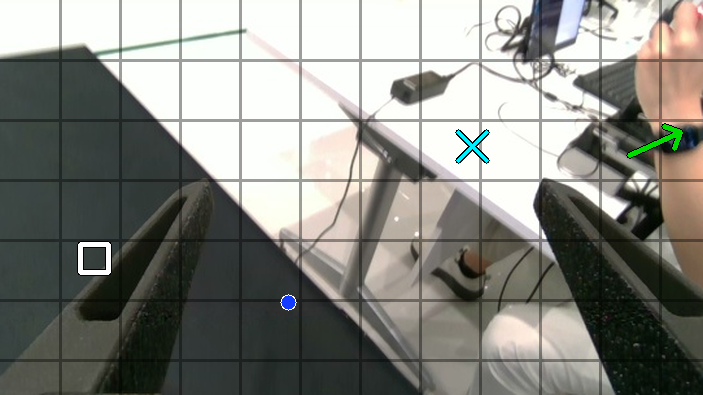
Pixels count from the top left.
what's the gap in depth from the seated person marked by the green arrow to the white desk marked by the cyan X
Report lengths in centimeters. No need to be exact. 20
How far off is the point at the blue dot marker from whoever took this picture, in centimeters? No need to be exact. 42
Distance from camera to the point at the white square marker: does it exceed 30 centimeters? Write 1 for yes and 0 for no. 1
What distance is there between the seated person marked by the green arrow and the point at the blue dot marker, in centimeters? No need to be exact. 47
